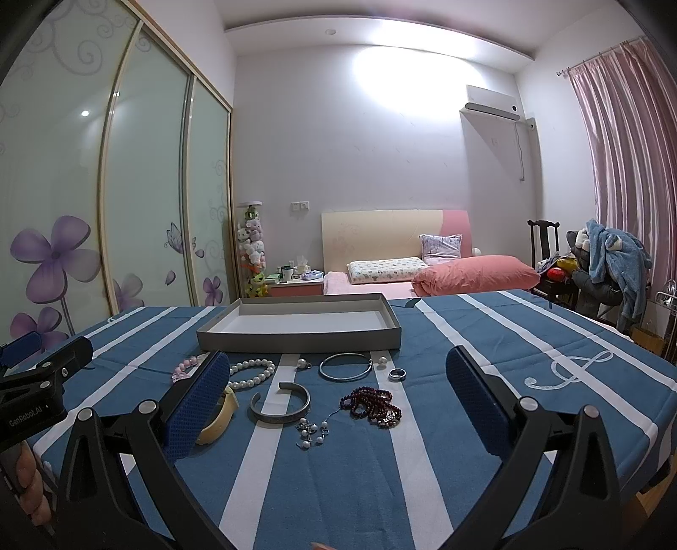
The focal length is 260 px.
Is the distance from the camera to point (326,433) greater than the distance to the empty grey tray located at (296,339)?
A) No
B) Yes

A)

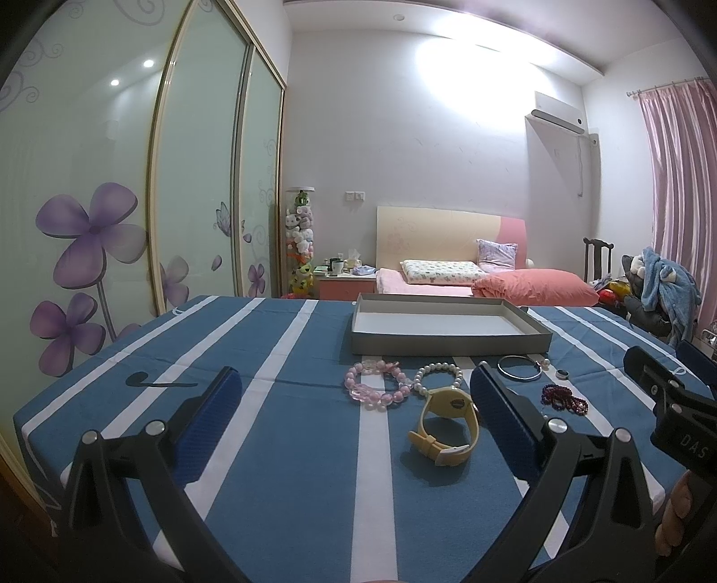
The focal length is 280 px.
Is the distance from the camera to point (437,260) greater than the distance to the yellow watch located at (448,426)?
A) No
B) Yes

B)

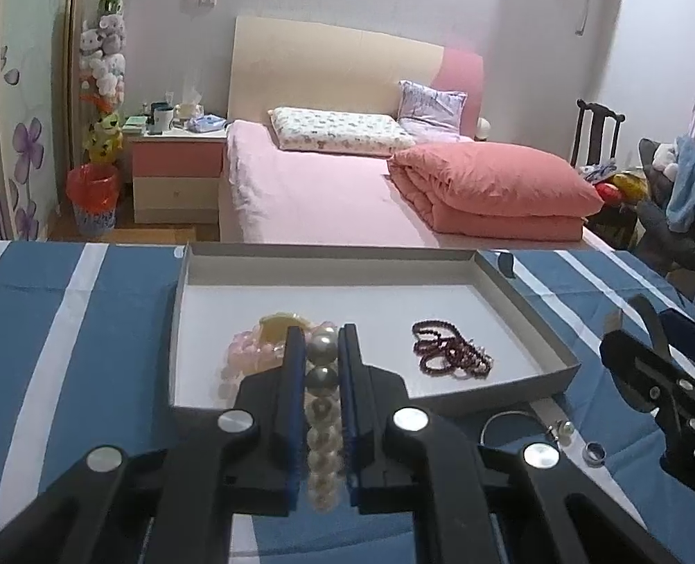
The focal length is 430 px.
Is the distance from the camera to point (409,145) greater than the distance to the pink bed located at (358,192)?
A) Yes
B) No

A)

